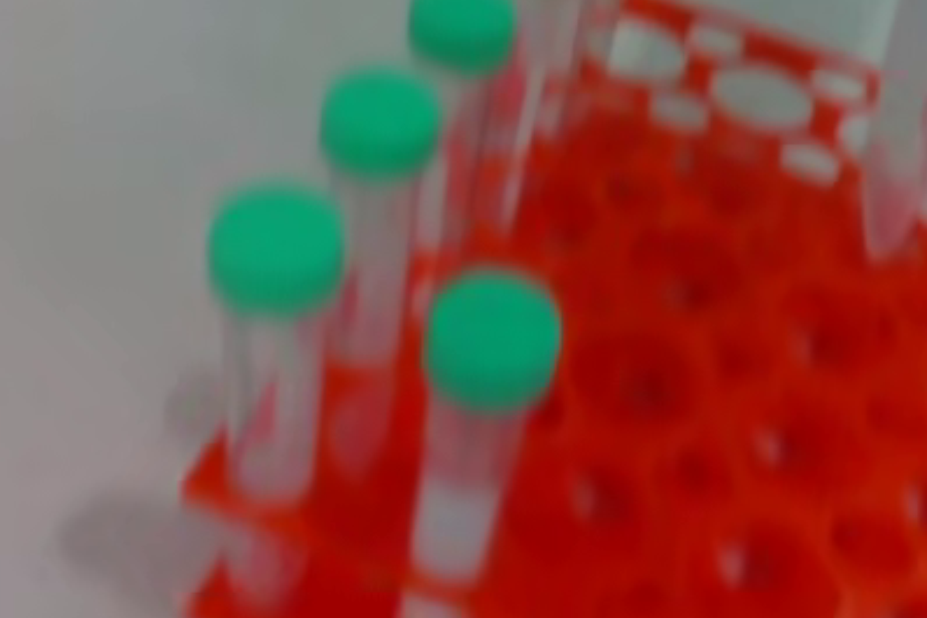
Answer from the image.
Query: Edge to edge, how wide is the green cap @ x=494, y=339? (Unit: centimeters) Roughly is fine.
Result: 2 cm.
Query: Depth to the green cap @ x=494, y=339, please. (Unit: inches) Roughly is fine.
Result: 8 in.
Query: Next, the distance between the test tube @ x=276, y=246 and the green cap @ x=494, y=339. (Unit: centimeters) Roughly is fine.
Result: 4 cm.
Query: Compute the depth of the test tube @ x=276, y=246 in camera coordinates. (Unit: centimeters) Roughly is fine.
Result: 22 cm.
